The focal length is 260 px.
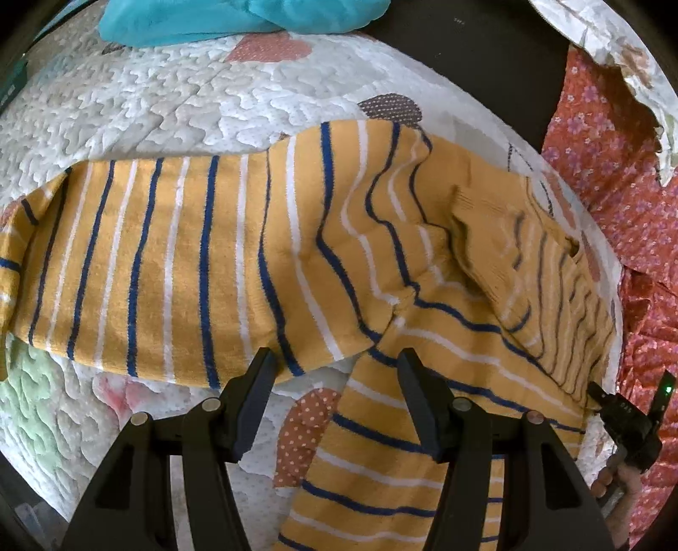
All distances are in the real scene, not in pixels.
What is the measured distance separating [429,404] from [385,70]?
1.053 ft

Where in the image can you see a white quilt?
(148, 98)

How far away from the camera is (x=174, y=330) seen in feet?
0.361

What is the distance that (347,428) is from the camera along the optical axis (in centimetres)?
12.0

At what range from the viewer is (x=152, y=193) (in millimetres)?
124

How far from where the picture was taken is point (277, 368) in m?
0.117

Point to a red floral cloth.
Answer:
[610, 178]

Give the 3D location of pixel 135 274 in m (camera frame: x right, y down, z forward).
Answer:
(-0.108, -0.007, 0.109)

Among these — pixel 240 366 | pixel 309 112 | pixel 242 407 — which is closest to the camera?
pixel 242 407

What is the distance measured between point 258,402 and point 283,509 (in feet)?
0.263

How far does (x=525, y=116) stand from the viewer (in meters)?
0.277

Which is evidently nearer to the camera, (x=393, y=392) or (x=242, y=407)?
(x=242, y=407)

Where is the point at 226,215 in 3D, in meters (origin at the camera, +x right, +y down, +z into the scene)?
(-0.063, -0.041, 0.135)

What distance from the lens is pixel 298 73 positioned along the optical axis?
0.184 meters

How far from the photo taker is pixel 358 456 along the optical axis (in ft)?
0.374

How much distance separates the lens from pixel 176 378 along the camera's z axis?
103mm

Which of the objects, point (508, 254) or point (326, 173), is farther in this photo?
point (508, 254)

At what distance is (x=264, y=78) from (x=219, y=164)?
0.378 feet

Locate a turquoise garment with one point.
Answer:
[237,18]
